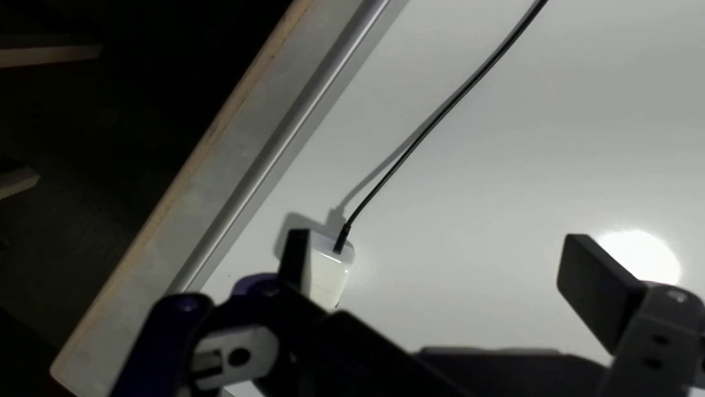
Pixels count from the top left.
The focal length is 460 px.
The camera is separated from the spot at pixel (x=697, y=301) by 114 millimetres.
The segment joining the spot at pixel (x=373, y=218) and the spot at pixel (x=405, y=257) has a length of 39 millimetres.
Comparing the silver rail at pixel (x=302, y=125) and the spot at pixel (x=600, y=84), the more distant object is the silver rail at pixel (x=302, y=125).
